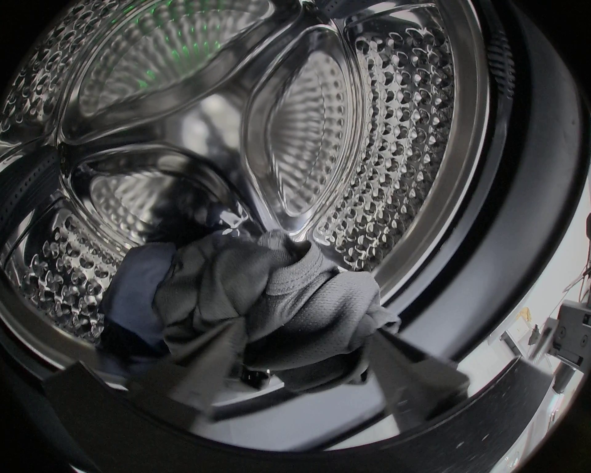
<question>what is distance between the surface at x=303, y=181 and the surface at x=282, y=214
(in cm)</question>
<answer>Approx. 7.6 cm</answer>
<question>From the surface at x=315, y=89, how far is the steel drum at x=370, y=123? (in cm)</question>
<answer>Approx. 10.9 cm</answer>
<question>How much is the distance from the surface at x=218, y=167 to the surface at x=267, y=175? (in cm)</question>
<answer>Approx. 7.6 cm</answer>
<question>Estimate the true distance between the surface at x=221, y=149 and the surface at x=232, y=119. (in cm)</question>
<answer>Approx. 4.3 cm</answer>
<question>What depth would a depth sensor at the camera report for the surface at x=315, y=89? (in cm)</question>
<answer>Approx. 19.6 cm</answer>
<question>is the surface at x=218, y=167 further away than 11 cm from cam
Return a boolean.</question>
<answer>True</answer>
